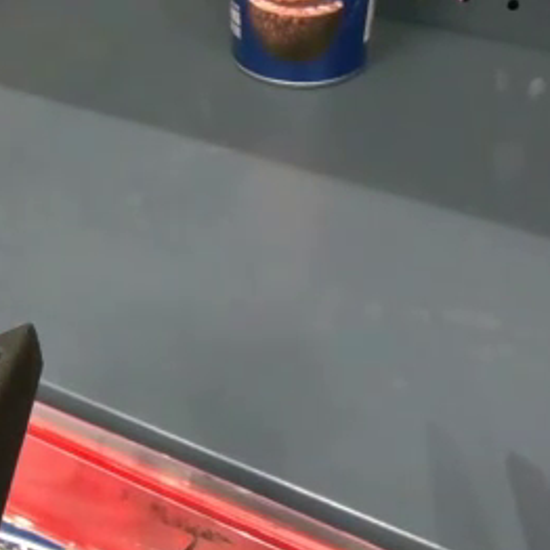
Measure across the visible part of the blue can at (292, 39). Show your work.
Physical size ≈ 5.5 cm
Endpoints: (234, 39), (366, 39)
Size in pixels = 366 - 234 = 132 px
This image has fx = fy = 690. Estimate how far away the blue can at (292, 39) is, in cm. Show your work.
Distance = focal length × physical size / size in pixels = 690 × 5.5 / 132 = 28.8 cm
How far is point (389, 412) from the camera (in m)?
0.189
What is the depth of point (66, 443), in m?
0.186
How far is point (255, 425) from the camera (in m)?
0.186
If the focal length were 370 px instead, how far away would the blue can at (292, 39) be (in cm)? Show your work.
Distance = focal length × physical size / size in pixels = 370 × 5.5 / 132 = 15.4 cm
